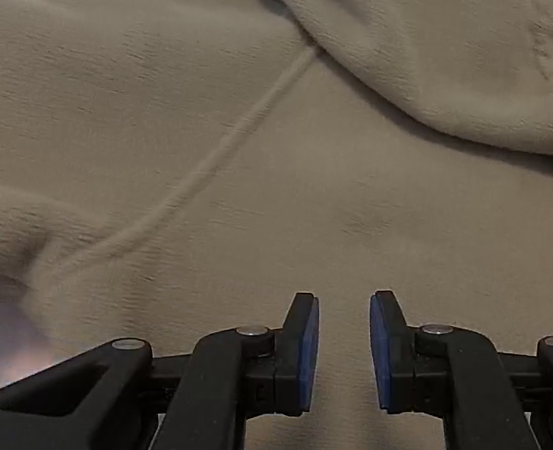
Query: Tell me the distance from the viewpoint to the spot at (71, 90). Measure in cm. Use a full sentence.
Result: The estimated depth of the spot at (71, 90) from the camera is 23.5cm.
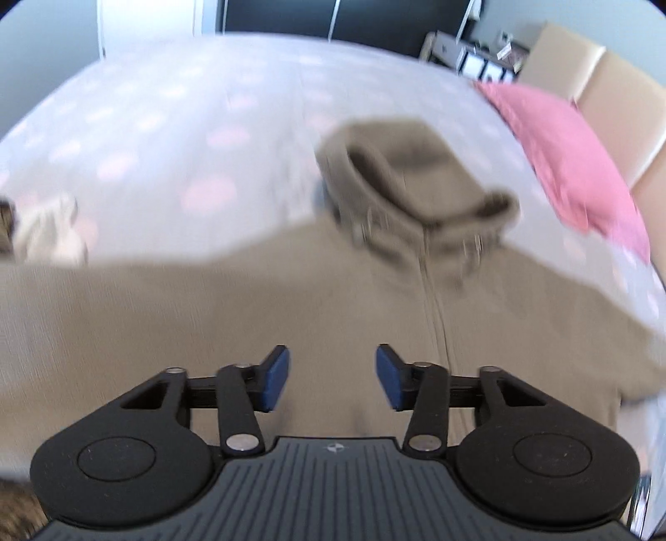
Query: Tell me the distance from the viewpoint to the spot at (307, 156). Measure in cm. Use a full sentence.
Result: The estimated depth of the spot at (307, 156) from the camera is 45.8cm.
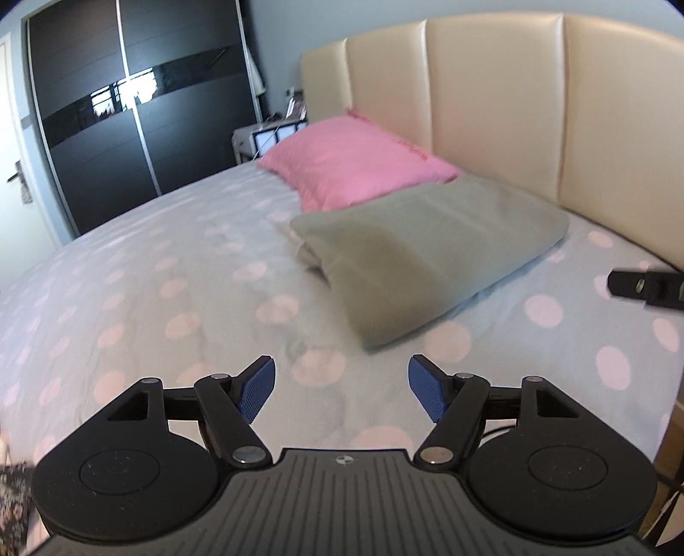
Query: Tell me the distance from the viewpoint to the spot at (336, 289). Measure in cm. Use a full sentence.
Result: The estimated depth of the spot at (336, 289) from the camera is 41.7cm.
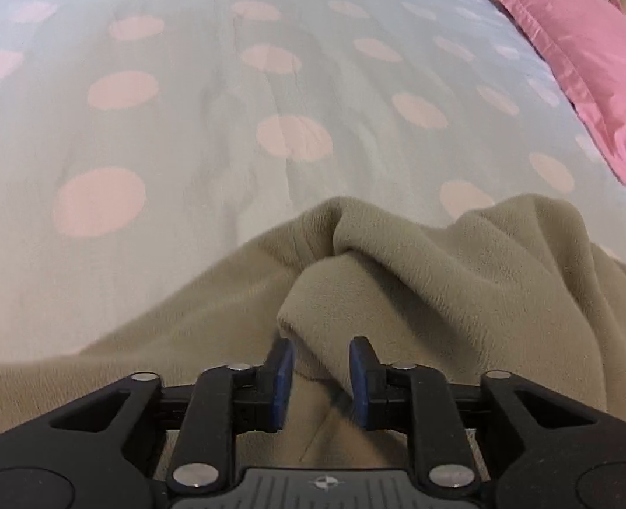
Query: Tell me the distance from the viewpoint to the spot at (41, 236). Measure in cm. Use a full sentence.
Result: The estimated depth of the spot at (41, 236) from the camera is 26.7cm.
